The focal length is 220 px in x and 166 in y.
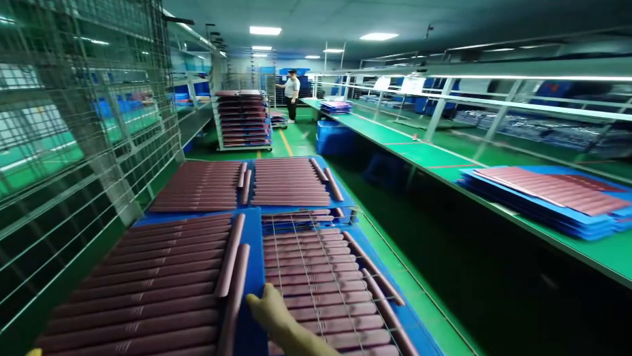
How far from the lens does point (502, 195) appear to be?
1.187 m

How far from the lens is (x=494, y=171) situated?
4.600 ft

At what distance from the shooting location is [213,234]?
1.944 ft

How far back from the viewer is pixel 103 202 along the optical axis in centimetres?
49.9

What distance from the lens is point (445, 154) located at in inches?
71.52

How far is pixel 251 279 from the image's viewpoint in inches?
19.37

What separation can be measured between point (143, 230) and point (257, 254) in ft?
1.125

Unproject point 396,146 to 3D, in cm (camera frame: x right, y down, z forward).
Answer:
(70.3, -38.4, 194.6)

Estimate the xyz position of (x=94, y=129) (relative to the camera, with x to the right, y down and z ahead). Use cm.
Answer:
(-50.9, -14.5, 42.4)

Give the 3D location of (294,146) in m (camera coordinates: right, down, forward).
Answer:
(-0.417, -0.830, 4.097)

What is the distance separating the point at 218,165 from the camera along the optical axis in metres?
1.031

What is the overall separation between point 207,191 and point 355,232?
573mm

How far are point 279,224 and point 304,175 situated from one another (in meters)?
0.292

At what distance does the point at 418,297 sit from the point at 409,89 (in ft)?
6.523

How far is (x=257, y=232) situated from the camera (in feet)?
1.997

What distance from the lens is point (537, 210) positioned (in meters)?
1.094
